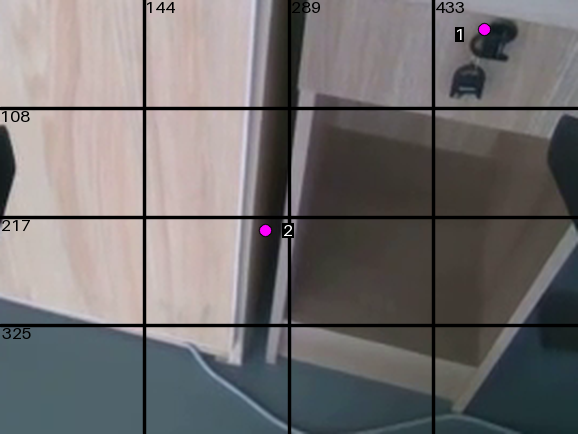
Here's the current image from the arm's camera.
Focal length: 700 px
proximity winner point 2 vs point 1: point 1
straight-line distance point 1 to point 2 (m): 0.374
